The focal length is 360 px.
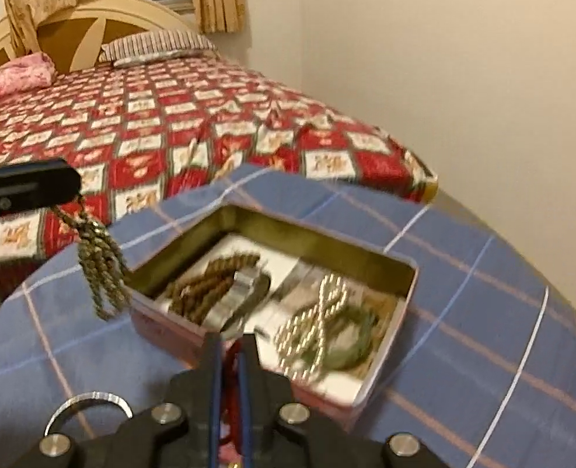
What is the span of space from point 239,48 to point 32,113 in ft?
5.209

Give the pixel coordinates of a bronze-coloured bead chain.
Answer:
[102, 267]

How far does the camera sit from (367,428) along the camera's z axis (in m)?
0.211

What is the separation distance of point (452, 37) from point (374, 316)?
4.592ft

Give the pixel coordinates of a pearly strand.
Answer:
(317, 317)

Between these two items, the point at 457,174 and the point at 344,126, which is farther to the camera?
the point at 457,174

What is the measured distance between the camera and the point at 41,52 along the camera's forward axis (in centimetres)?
150.4

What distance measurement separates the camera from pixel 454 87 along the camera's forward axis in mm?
1282

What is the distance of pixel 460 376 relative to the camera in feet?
0.798

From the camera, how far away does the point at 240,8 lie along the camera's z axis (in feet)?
6.427

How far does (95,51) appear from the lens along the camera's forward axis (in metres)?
1.728

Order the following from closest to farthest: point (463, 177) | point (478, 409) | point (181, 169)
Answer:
point (478, 409), point (181, 169), point (463, 177)

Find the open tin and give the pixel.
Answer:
(404, 305)

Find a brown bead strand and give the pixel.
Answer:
(203, 282)

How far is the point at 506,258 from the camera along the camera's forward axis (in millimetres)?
357

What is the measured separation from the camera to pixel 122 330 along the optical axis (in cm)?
26.5

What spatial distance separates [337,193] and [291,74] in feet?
7.403

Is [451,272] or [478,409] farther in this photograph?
[451,272]

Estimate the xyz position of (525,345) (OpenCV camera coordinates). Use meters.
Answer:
(0.221, 0.094, 0.260)

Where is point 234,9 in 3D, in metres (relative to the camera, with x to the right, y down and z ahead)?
(-0.270, -1.428, 1.922)

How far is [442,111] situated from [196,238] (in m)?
1.416

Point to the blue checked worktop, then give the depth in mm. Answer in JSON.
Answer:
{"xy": [498, 322], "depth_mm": 285}

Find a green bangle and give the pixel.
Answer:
(360, 337)
